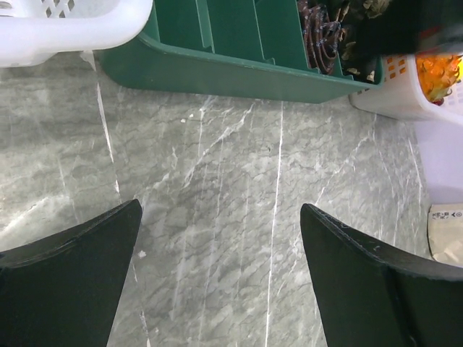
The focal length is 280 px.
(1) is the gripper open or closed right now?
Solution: The gripper is open, with a wide gap between its two black fingers.
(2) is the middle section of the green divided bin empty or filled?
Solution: Looks empty
(3) please estimate depth for the tray at [216, 71]
Give it in mm. Use a full sentence.
Solution: The camera is separated from the tray at [216, 71] by 210 mm.
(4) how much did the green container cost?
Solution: Can't tell the green container's price from the photo.
